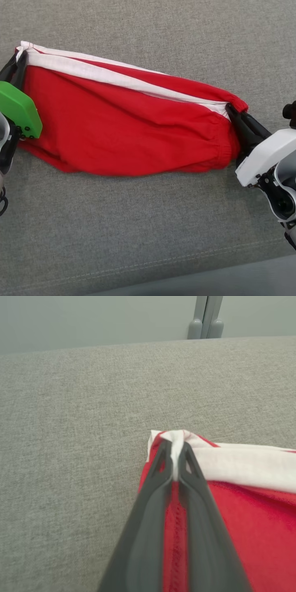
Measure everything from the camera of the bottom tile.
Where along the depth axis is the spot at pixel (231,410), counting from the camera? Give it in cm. 16.2
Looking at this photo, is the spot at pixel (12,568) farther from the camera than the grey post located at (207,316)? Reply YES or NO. NO.
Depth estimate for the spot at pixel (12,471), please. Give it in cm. 13.3
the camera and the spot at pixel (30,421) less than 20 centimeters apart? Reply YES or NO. YES.
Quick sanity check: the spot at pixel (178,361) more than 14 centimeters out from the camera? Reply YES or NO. YES.
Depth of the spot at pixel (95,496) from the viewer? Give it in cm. 12.3
